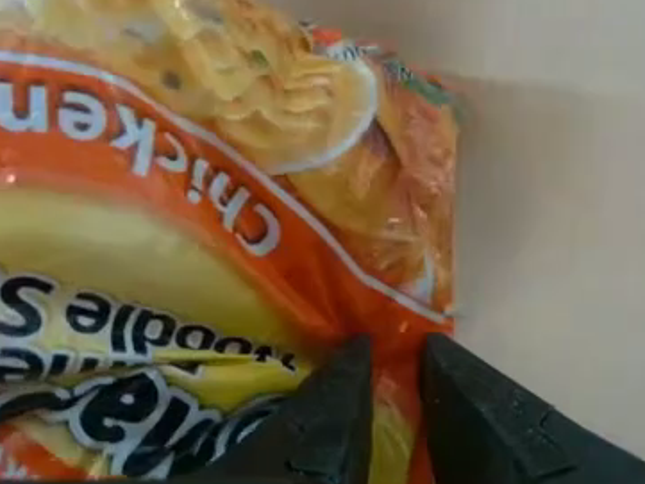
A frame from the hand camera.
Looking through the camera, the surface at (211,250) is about 9.1 centimetres away.
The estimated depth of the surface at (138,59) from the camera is 9.6 centimetres.
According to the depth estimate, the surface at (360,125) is 10.4 centimetres from the camera.
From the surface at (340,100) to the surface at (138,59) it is 3.5 centimetres.
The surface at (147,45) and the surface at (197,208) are 2.9 centimetres apart.
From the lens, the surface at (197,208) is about 9.2 centimetres away.
